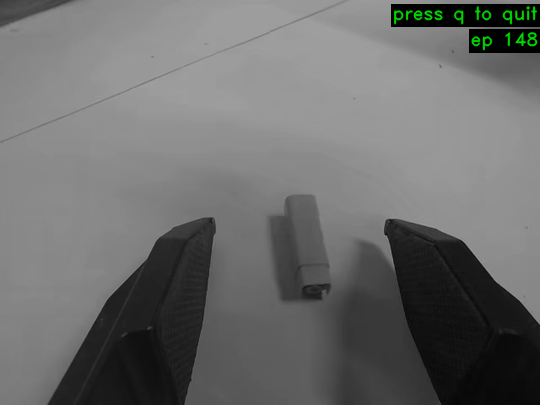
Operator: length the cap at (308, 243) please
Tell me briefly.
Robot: Approximately 0.033 m.
